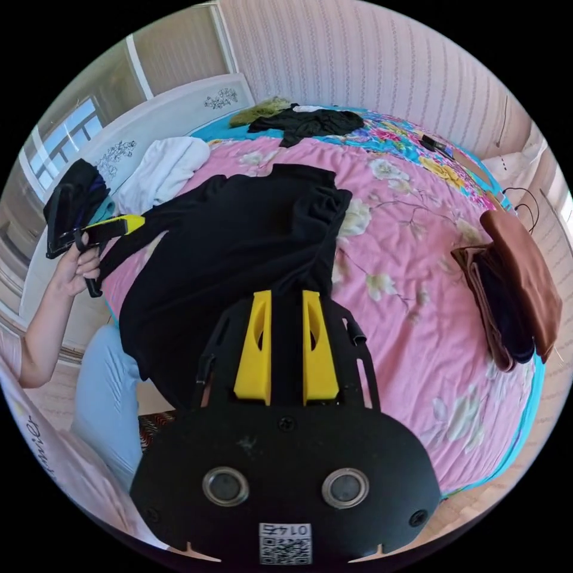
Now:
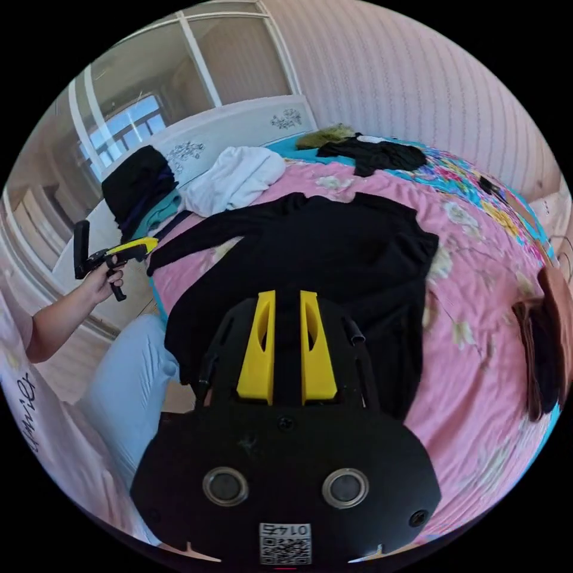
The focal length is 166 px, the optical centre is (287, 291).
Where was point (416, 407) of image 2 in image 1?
hidden
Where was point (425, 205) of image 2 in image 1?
[348, 166]
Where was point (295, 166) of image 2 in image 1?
[222, 146]
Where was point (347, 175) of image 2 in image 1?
[272, 148]
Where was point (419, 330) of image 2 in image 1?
[328, 288]
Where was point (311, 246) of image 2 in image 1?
[225, 227]
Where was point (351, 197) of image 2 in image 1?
[270, 169]
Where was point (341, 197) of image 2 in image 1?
[262, 171]
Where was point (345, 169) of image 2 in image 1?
[271, 142]
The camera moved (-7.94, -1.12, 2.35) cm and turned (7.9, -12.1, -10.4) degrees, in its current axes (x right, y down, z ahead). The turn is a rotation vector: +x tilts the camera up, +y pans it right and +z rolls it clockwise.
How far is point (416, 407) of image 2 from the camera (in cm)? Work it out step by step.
Match in image 1: hidden, so can't triangulate
Depth by eye: about 13.6 cm
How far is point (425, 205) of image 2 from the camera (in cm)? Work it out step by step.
Match in image 1: (348, 166)
Lens distortion: too large to triangulate
Depth by eye: about 31.3 cm
